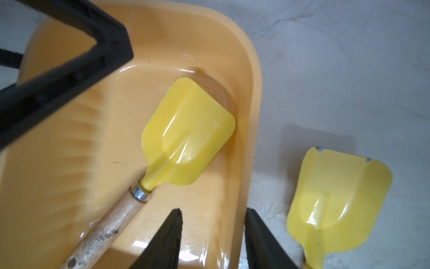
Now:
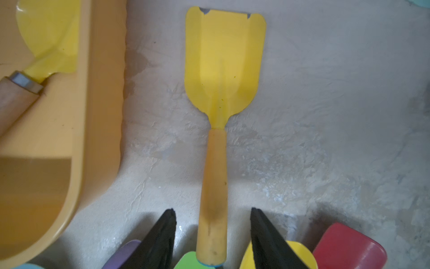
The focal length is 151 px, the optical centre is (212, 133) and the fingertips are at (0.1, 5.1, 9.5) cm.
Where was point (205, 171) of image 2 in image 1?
out of view
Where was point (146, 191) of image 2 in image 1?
out of view
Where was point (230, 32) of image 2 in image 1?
[343, 168]
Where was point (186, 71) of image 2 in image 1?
[293, 202]
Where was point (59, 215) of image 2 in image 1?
out of view
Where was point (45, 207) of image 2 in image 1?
out of view
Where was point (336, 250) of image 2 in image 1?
out of view
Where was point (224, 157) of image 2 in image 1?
out of view
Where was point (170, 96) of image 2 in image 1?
[263, 214]
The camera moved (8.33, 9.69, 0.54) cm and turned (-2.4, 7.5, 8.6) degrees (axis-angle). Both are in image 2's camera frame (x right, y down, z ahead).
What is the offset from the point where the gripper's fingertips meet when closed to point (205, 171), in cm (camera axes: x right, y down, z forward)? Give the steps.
In image 1: out of view, so can't triangulate
Estimated depth ~ 13.5 cm
Right of the camera ~ -0.6 cm
Down from the camera ~ 3.2 cm
From the fingertips = (right, down, depth) - fingertips = (-0.6, 3.2, 13.5) - (0.1, 5.1, 9.5) = (-0.7, -1.9, 4.0) cm
Would the fingertips close on that exact spot? no
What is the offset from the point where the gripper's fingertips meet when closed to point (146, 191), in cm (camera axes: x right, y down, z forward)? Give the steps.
In image 1: out of view, so can't triangulate
Estimated depth ~ 14.9 cm
Right of the camera ~ -6.5 cm
Down from the camera ~ 5.3 cm
From the fingertips = (right, down, depth) - fingertips = (-6.5, 5.3, 14.9) - (0.1, 5.1, 9.5) = (-6.6, 0.2, 5.4) cm
Would the fingertips close on that exact spot? no
